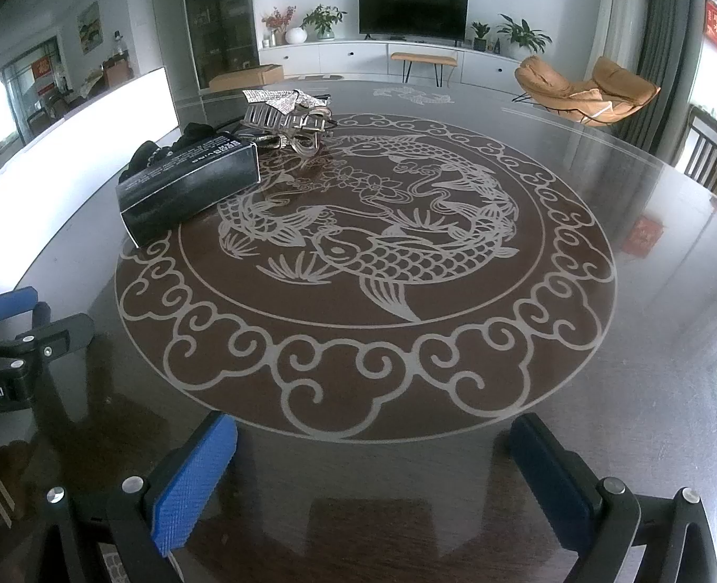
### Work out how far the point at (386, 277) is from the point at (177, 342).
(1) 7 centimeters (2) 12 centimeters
(2)

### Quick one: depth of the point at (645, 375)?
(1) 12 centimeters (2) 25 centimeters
(1)

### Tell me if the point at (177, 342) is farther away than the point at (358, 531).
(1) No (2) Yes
(2)

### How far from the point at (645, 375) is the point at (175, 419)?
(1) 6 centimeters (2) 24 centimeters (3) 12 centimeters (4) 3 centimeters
(2)

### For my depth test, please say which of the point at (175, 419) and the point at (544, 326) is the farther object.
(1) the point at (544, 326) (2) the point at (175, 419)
(1)

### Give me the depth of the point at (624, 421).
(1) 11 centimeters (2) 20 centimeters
(1)

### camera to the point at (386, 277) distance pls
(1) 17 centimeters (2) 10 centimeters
(1)

